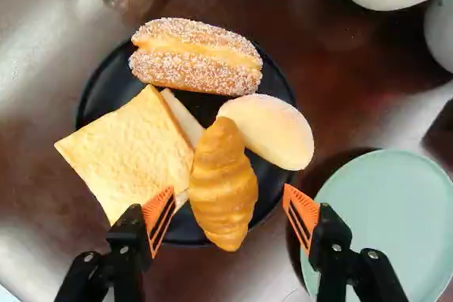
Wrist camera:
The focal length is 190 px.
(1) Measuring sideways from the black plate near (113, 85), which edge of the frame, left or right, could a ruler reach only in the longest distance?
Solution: right
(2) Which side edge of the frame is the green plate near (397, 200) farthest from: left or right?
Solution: left
